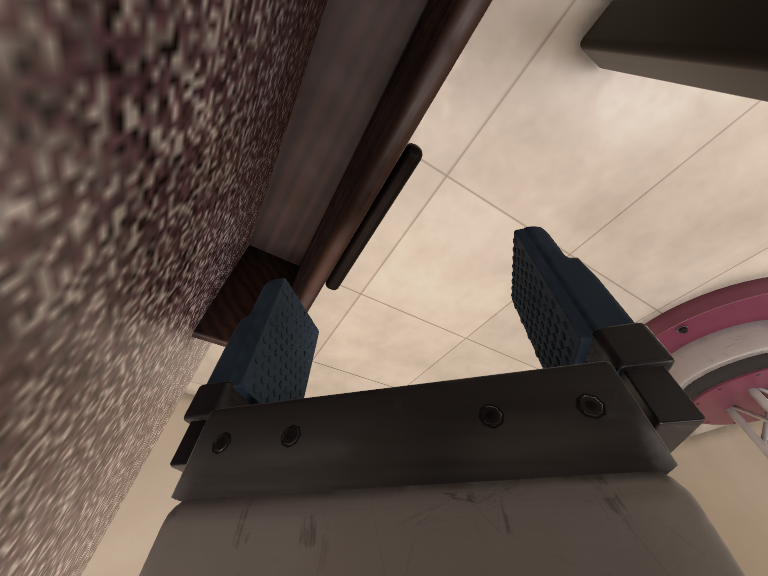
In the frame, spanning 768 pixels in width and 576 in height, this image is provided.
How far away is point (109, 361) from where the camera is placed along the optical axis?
0.450 ft

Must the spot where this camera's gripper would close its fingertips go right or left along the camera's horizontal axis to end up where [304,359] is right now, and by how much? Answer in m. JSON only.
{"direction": "left", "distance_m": 0.043}

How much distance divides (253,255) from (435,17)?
33.2 cm

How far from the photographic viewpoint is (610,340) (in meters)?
0.067

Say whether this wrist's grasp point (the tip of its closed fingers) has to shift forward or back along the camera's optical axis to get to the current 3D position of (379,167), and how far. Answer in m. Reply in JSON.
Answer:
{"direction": "forward", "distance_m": 0.042}

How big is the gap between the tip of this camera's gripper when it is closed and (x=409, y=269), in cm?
56.4

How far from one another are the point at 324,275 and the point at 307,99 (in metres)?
0.192

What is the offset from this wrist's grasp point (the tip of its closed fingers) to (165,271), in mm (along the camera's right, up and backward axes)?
(-125, 9, -25)

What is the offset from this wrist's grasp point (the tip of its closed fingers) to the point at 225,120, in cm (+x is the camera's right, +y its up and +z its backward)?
(-8.8, 8.5, -1.6)

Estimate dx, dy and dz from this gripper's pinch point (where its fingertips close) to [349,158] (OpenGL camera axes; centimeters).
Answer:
(-4.7, 14.7, -19.9)

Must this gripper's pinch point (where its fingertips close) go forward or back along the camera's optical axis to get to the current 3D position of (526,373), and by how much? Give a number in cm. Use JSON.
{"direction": "back", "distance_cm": 7.0}

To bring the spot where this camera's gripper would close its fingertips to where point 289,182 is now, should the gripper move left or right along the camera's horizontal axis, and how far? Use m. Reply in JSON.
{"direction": "left", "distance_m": 0.121}

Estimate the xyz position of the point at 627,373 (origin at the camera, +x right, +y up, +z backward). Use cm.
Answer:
(5.3, -1.9, -6.3)

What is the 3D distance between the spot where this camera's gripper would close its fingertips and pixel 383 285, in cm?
59.5

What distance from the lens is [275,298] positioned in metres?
0.118

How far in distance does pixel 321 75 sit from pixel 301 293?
8.30 inches

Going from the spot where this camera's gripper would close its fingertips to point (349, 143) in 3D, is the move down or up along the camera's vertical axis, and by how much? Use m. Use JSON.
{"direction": "up", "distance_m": 0.158}

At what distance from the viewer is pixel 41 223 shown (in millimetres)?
69

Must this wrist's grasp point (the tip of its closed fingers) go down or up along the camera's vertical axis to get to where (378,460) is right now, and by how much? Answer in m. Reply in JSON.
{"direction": "down", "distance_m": 0.033}

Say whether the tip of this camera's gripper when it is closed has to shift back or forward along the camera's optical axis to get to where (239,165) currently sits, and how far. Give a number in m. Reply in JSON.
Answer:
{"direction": "forward", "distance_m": 0.072}
